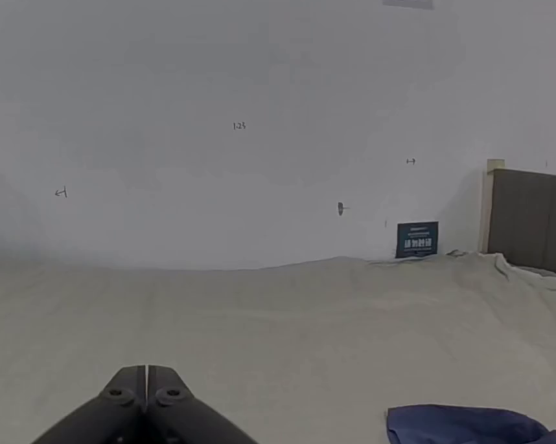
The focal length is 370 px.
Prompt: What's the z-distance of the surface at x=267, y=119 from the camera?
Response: Close to 46.0in.

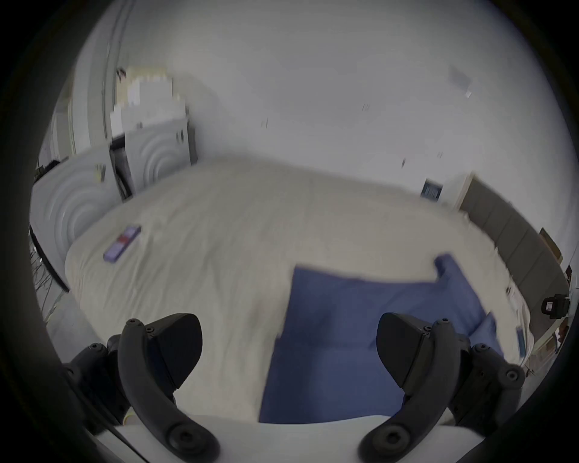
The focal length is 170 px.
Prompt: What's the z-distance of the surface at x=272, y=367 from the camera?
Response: Close to 9.1in.

